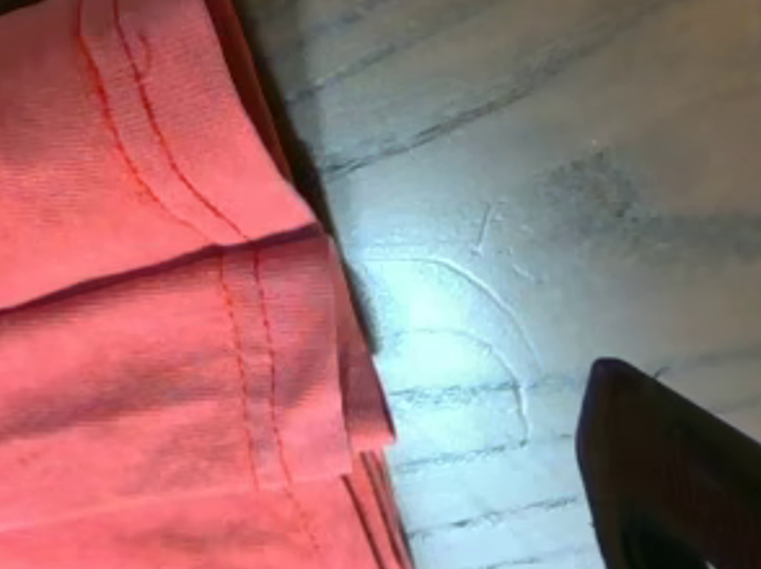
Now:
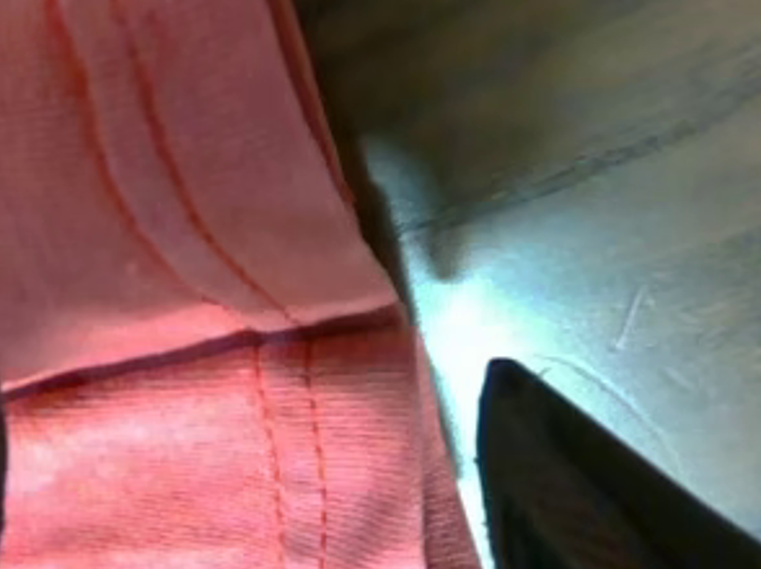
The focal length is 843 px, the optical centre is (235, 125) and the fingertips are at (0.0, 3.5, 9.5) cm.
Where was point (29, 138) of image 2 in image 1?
[66, 121]
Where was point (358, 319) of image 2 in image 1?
[289, 233]
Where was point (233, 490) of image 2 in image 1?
[208, 359]
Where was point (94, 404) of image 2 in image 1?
[107, 301]
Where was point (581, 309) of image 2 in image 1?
[450, 224]
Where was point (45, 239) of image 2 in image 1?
[77, 187]
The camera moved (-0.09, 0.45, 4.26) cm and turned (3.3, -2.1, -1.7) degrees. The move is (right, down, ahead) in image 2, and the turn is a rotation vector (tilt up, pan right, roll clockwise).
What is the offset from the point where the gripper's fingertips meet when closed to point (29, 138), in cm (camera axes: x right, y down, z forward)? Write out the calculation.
Same point in image 1: (66, 121)
Lens distortion: small
With the camera's turn undone = (66, 121) rotated by (-3.3, 2.1, 1.7) degrees = (97, 165)
Parallax in x = 97 - 29 = 68 px
Pixels from centre = 97 - 235 = -138 px
Depth = (focal length × move right - pixels from centre × move ahead) / parallax = (843 × (-0.09) - (-138) × 4.26) / 68 = (-75.87 - (-587.88)) / 68 = 512.01 / 68 = 7.5 cm
Right of the camera = (x - centre x) × depth / focal length = (29 - 235) × 7.5 / 843 = -1.8 cm
Down from the camera = (y - centre y) × depth / focal length = (138 - 125) × 7.5 / 843 = 0.1 cm
From the fingertips = (right, down, depth) - fingertips = (-1.8, 0.1, 7.5) - (0.0, 3.5, 9.5) = (-1.8, -3.4, -2.0) cm
If I closed now, would that point be between the fingertips? no
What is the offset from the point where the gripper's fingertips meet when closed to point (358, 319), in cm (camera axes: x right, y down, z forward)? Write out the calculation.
Same point in image 1: (289, 233)
Lens distortion: small
With the camera's turn undone = (289, 233) rotated by (-3.3, 2.1, 1.7) degrees = (317, 285)
Parallax in x = 317 - 358 = -41 px
Pixels from centre = 317 - 235 = 82 px
Depth = (focal length × move right - pixels from centre × move ahead) / parallax = (843 × (-0.09) - 82 × 4.26) / (-41) = (-75.87 - 349.32) / (-41) = -425.19 / (-41) = 10.4 cm
Right of the camera = (x - centre x) × depth / focal length = (358 - 235) × 10.4 / 843 = 1.5 cm
Down from the camera = (y - centre y) × depth / focal length = (319 - 125) × 10.4 / 843 = 2.4 cm
From the fingertips = (right, down, depth) - fingertips = (1.5, 2.4, 10.4) - (0.0, 3.5, 9.5) = (1.5, -1.1, 0.9) cm
If I closed now, would that point be between the fingertips? maybe
